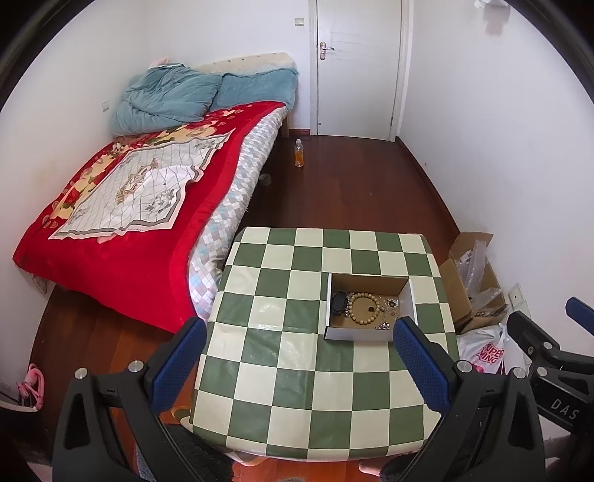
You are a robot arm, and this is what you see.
Estimate, in the real 3D scene, the distance from the black wristband @ (339, 302) to the shallow cardboard box @ (366, 336). Give it in centimetres. Roughly is fine. Answer in a sentence. Between the black wristband @ (339, 302) and the shallow cardboard box @ (366, 336), the distance is 9 centimeters.
The green-and-cream checked table @ (297, 371) is how far from the camera, in centimetres? Roughly is fine. Answer in a sentence. The green-and-cream checked table @ (297, 371) sits 40 centimeters from the camera.
Can you tell if point (467, 220) is closer to the camera than the bottle @ (299, 153)? Yes
I need the actual distance from the bottle @ (299, 153) to point (183, 95), not the on-screen one. Give it in centimetres. Roughly is fine. Tell me briefly. Straight-line distance, the bottle @ (299, 153) to point (183, 95): 114 centimeters.
How far is the red blanket @ (142, 263) from the green-and-cream checked table @ (297, 371), in centimetres? Roughly is fine. Answer in a sentence. As the crow flies, the red blanket @ (142, 263) to the green-and-cream checked table @ (297, 371) is 50 centimeters.
Looking at this photo, is the red blanket @ (142, 263) or the shallow cardboard box @ (366, 336) farther from where the picture was taken? Answer in a sentence. For the red blanket @ (142, 263) versus the shallow cardboard box @ (366, 336), the deeper object is the red blanket.
Compare point (309, 121) with the black wristband @ (339, 302): which one is closer to the camera? Answer in a sentence. Of point (309, 121) and the black wristband @ (339, 302), the shallower in depth is the black wristband @ (339, 302).
From the camera, how far is point (296, 122), in centimetres? Roughly is fine. Answer in a sentence. The camera is separated from point (296, 122) by 217 centimeters.
